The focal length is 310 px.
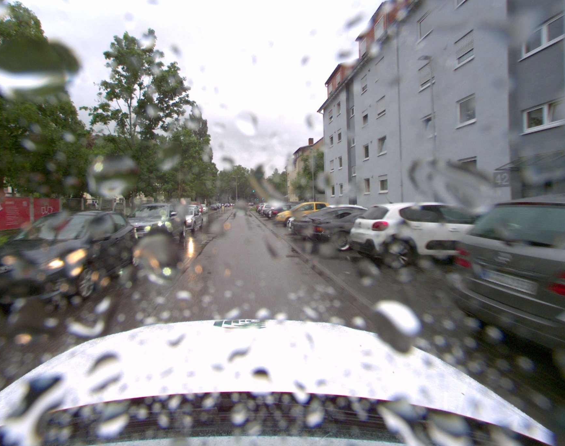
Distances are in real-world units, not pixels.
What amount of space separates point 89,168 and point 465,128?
1986cm

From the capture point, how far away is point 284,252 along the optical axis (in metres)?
9.82

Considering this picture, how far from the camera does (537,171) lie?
41.6ft

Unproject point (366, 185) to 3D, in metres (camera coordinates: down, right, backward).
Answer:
(-3.09, 6.74, -27.22)

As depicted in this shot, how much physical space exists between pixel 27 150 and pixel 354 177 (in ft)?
84.7

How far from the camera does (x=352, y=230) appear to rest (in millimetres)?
8565

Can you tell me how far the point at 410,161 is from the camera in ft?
66.1

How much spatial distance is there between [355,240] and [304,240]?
4.49 m

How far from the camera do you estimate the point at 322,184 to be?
1725 inches

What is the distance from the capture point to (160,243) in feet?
35.3

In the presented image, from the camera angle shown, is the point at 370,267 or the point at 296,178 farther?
the point at 296,178

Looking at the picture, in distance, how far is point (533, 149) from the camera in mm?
12674

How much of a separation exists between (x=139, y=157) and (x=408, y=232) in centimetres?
1438

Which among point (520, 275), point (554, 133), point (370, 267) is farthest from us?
point (554, 133)

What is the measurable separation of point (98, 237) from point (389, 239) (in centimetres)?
621

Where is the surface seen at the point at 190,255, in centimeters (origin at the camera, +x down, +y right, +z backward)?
(95, -273, -896)

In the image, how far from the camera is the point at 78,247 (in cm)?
452

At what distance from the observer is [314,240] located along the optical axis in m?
10.4

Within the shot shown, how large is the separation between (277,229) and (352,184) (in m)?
15.0

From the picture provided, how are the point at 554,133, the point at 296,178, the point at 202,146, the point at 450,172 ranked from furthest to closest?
the point at 296,178, the point at 202,146, the point at 450,172, the point at 554,133

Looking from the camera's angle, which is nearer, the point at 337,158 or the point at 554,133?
the point at 554,133

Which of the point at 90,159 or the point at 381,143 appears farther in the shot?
the point at 381,143

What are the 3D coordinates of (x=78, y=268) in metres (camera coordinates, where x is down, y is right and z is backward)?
(0.72, -3.23, -4.60)
